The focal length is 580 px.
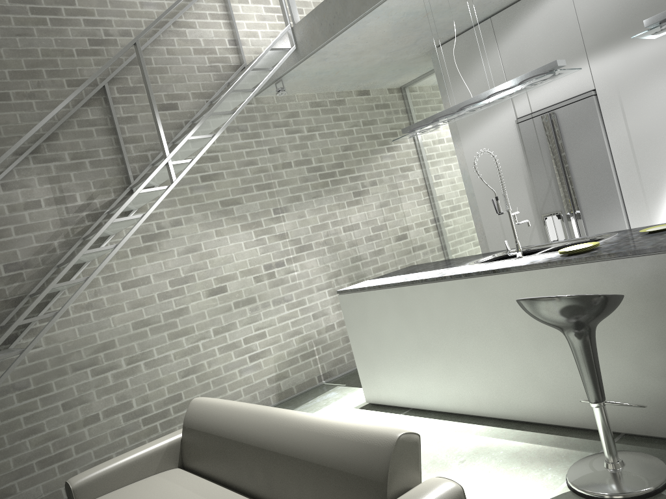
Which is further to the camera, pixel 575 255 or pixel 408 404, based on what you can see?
pixel 408 404

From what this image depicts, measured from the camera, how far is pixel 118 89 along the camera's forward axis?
503 cm

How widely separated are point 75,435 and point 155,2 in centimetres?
385

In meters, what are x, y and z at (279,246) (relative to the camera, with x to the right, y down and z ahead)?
(-0.53, -0.03, 5.78)

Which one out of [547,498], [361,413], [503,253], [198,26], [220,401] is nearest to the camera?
[547,498]

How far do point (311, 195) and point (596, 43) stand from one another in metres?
2.97

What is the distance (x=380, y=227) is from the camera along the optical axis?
6.61 m

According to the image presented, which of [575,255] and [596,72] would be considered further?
[596,72]

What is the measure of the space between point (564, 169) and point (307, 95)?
279 centimetres

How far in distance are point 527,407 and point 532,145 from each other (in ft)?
8.45

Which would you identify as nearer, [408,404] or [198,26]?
[408,404]

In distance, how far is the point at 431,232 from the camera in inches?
279

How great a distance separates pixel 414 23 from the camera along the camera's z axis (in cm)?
491

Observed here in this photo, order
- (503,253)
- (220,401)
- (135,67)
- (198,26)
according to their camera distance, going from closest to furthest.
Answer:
(220,401), (503,253), (135,67), (198,26)

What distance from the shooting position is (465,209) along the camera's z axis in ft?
22.2

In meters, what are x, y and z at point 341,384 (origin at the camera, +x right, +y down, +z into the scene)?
(0.09, 1.32, 5.64)

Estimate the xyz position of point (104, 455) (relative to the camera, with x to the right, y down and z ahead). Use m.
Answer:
(-1.81, 1.63, 4.56)

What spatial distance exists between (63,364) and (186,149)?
6.40 feet

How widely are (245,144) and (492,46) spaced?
2503 millimetres

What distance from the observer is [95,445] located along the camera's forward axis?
4534 mm

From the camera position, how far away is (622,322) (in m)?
2.92

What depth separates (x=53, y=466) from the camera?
14.3 feet

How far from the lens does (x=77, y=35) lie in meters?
4.90
